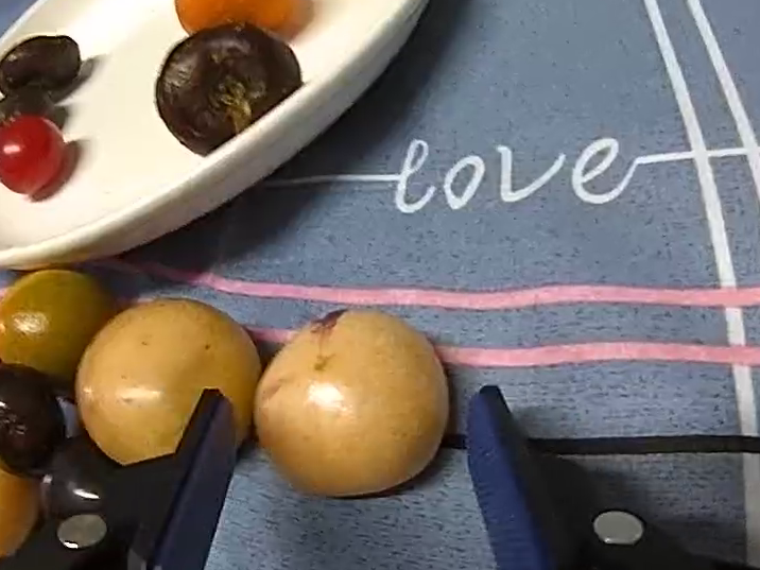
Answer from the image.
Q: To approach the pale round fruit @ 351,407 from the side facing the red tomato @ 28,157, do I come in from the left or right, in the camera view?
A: Left.
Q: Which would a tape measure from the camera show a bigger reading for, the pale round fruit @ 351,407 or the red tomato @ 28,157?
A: The red tomato.
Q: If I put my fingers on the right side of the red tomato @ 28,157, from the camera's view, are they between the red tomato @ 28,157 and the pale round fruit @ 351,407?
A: Yes.
